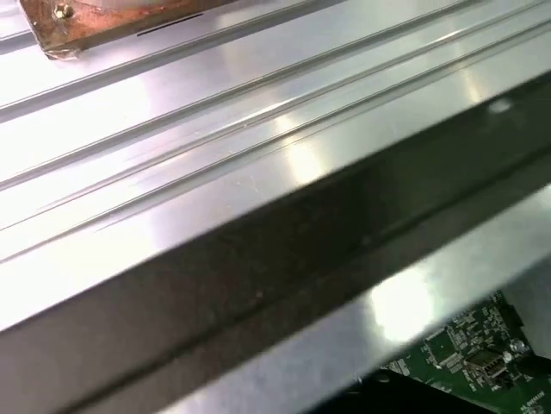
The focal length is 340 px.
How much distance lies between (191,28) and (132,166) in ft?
0.32

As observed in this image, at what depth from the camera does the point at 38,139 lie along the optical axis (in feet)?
0.63

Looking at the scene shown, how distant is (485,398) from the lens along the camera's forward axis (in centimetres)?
19.0

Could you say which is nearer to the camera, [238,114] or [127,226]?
[127,226]

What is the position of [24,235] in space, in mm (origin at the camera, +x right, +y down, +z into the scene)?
(-138, 13, 186)

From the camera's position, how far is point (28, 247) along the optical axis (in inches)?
7.32

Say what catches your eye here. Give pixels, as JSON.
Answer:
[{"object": "case wall", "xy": [259, 285]}]

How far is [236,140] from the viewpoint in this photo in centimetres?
21.3

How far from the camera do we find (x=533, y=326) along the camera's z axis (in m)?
0.21

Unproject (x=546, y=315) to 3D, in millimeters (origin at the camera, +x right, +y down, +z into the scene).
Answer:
(176, 67, 218)

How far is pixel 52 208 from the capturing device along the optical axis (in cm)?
19.0

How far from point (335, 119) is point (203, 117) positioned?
0.280 ft

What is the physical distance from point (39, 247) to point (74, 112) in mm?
80

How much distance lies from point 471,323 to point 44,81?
286 millimetres

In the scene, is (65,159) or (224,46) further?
(224,46)

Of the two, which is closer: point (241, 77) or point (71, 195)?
point (71, 195)

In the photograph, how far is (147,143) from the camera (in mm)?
204

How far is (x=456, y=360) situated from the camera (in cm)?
19.1
